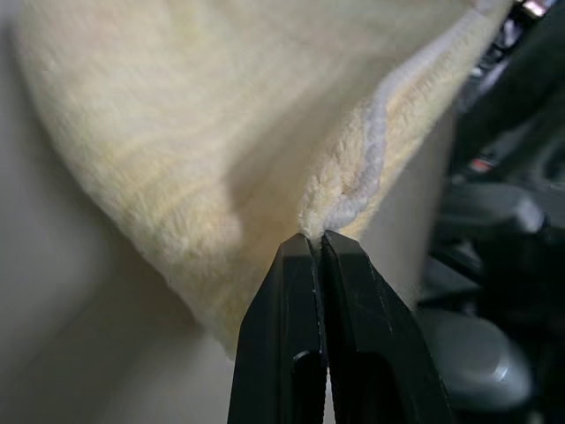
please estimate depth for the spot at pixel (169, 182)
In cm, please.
12.3cm
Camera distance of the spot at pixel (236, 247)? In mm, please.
109mm
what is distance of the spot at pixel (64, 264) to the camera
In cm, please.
12.3cm
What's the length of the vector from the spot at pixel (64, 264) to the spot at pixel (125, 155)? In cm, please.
4.4cm
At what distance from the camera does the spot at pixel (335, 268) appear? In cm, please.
7.6cm
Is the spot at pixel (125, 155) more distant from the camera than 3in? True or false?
true
